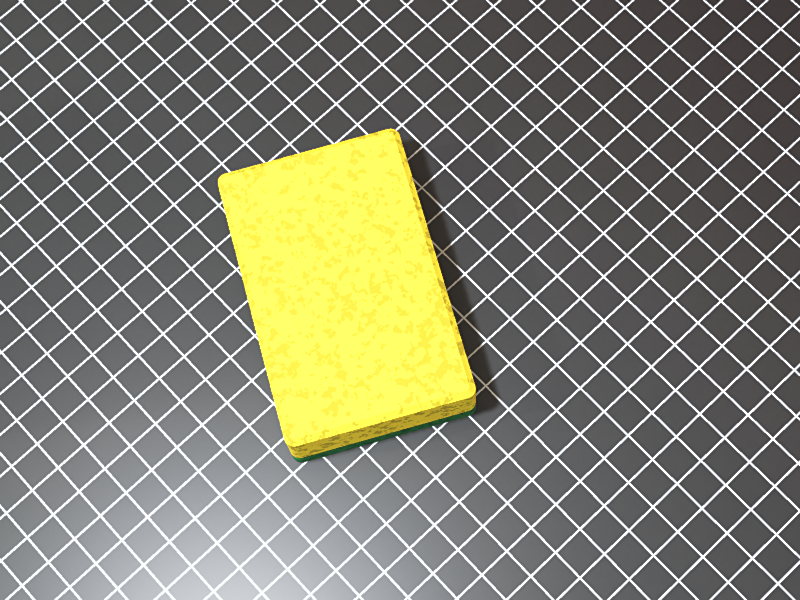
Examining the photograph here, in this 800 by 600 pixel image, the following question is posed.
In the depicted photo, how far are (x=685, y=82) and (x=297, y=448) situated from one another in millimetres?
189

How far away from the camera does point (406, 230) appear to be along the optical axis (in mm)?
523

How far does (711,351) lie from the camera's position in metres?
0.53

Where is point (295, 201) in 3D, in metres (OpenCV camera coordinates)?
(-0.034, -0.032, 0.528)

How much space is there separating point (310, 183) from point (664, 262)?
0.12m

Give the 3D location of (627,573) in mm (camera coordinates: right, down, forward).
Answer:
(72, 87, 513)

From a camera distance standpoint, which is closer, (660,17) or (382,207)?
(382,207)

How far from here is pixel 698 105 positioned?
56.1 centimetres

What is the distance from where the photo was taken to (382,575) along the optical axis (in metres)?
0.52

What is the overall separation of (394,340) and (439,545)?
0.07m

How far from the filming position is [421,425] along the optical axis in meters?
0.53

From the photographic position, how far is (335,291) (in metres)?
0.52

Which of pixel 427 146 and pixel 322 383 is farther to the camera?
pixel 427 146

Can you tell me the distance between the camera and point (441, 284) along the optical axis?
518 mm

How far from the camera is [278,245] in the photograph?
524 millimetres

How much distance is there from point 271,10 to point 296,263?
11.1 cm

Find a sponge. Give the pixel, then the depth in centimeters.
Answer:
[347,296], 51.7 centimeters

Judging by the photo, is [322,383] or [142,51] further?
[142,51]
